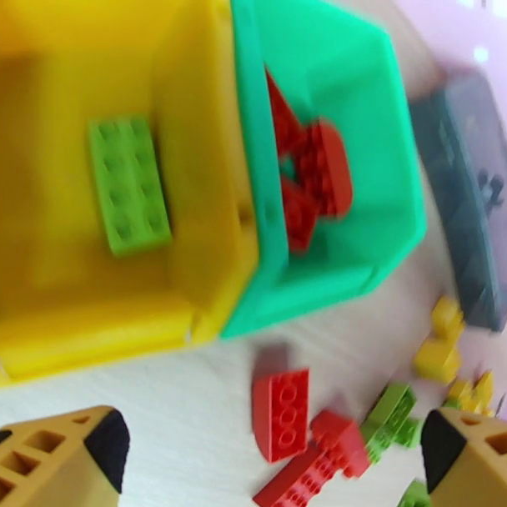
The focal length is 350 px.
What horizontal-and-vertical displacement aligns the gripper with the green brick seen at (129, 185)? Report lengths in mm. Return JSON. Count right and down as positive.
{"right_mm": -69, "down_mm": -45}

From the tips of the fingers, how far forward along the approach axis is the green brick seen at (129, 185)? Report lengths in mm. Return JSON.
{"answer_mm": 94}

